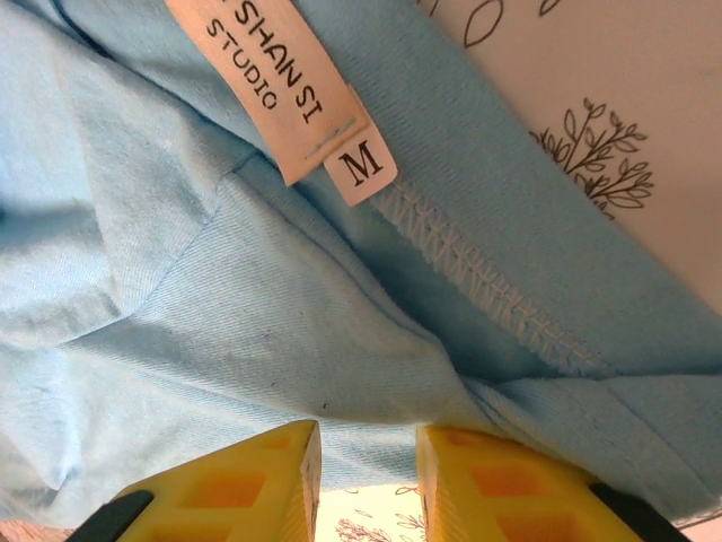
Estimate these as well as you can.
How far from the spot at 399,178 is the neck label located at 288,96? -> About 2 centimeters.
How far into the scene is the neck label located at 288,96, counting from the camera? -> About 7 centimeters.
Report the depth value at the spot at 470,113. -> About 6 centimeters.
Next: the spot at 239,395 or the spot at 339,137, which is closer to the camera? -> The spot at 339,137.
Estimate, in the real 3D scene, the distance from the spot at 458,311 to the spot at 447,192. -> About 2 centimeters.
How far into the scene is the spot at 399,178, counting from the camera? -> About 7 centimeters.
